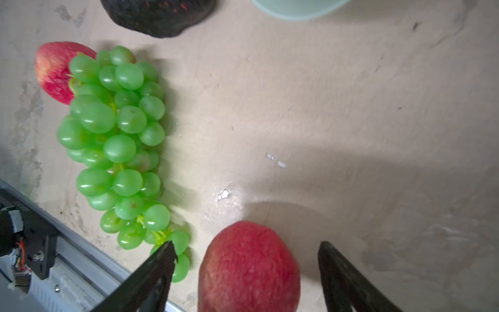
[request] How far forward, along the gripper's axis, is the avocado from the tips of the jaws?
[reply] 92 mm.
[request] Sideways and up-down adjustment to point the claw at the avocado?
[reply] 60 mm to the left / 112 mm up.
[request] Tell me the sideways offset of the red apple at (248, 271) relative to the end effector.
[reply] 2 mm to the right.
